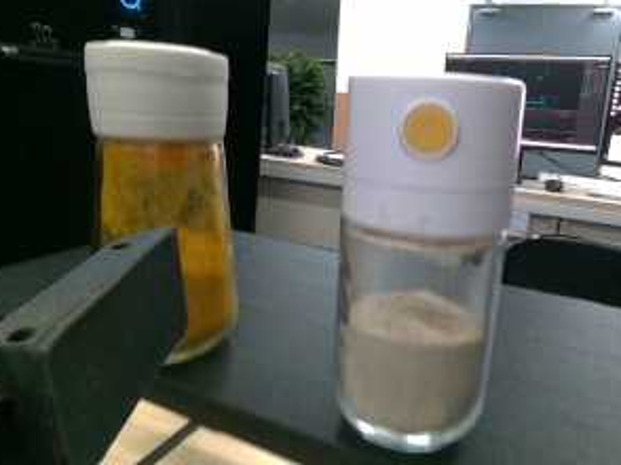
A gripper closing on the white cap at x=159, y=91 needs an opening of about 4.1 cm.
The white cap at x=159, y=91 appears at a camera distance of 19.8 cm.
